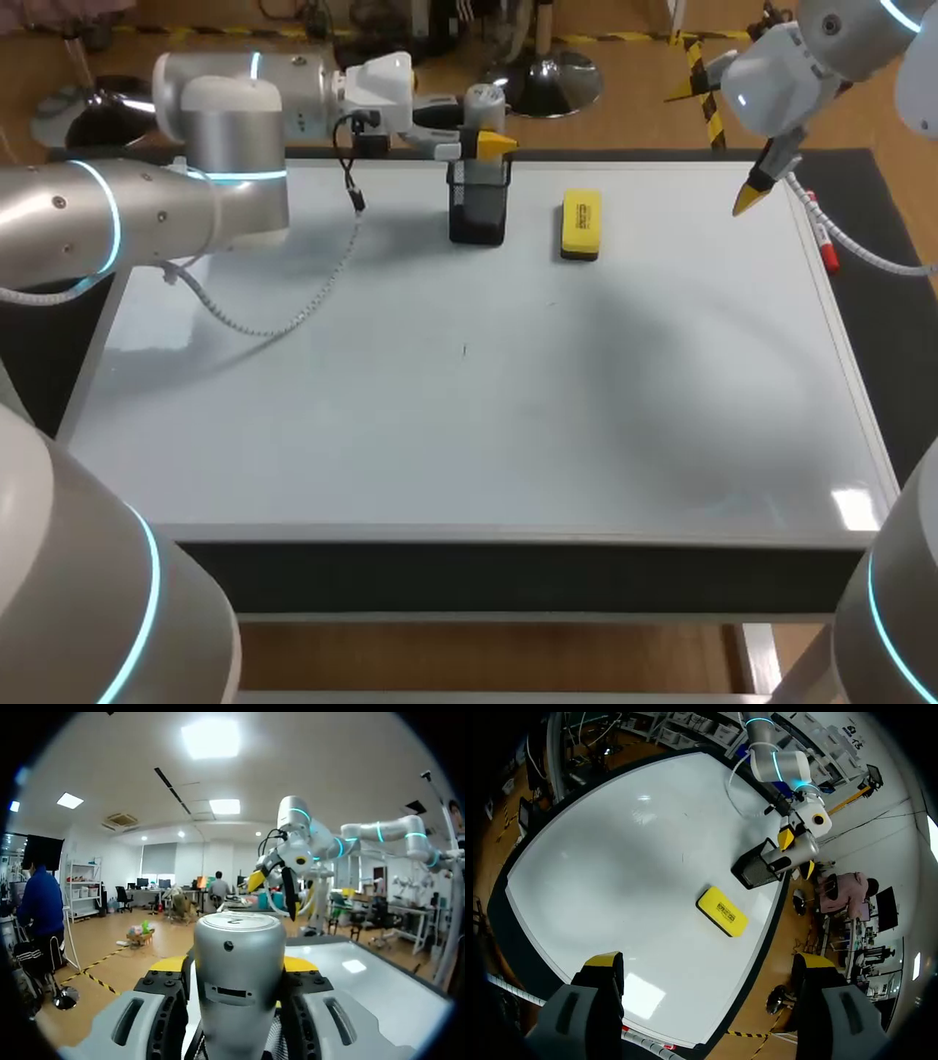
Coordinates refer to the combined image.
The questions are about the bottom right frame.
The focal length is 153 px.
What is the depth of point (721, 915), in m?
0.293
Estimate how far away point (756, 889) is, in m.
0.385
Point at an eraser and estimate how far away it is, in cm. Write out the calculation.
Pixel: (721, 911)
Endpoints: (713, 923), (732, 903)
Apparent size = √((732 − 713)² + (923 − 903)²) = 28 px
Real size ≈ 5.5 cm
Depth = focal length × real size / apparent size = 153 × 5.5 / 28 = 30.1 cm
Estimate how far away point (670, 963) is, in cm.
24.4
